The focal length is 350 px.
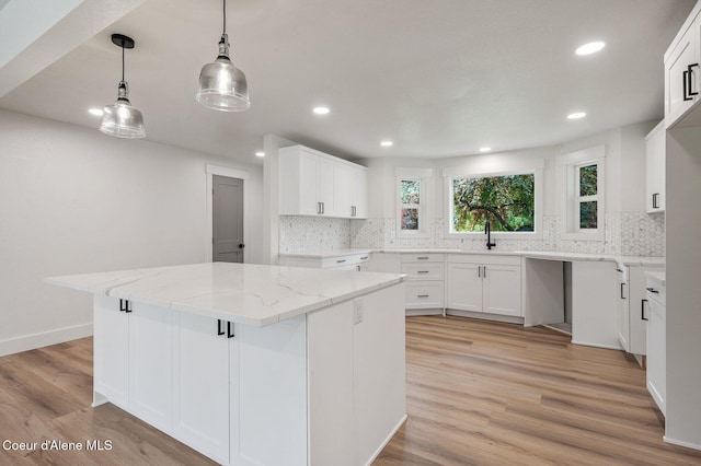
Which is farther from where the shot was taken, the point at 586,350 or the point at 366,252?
the point at 366,252

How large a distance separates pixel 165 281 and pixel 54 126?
306 cm

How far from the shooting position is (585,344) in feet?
11.8

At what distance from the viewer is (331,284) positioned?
1.81 m

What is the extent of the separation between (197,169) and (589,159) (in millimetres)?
5160

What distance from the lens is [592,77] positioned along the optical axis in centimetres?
265

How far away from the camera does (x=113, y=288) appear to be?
1.70 m

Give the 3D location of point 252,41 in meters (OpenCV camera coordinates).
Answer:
(-0.59, -1.16, 2.13)

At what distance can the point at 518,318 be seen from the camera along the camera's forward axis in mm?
4445

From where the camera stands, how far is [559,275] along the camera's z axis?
14.9 feet

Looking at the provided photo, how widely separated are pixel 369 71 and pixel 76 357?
3631mm

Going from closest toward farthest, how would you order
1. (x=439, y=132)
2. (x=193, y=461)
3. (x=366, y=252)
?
(x=193, y=461)
(x=439, y=132)
(x=366, y=252)

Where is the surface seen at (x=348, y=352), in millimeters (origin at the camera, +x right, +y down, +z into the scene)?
(-8, 554, 1632)

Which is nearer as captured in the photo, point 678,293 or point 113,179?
point 678,293

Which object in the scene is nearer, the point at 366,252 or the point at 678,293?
the point at 678,293

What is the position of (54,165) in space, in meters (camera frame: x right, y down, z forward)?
(-3.10, -0.70, 3.70)

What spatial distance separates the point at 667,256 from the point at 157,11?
2980 millimetres

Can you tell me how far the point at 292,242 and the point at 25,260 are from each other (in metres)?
2.69

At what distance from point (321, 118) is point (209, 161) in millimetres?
2505

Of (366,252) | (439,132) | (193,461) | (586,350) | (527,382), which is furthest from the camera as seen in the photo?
(366,252)

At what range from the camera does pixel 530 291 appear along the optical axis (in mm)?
4316

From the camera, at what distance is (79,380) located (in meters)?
2.78

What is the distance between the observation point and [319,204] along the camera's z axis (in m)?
4.43
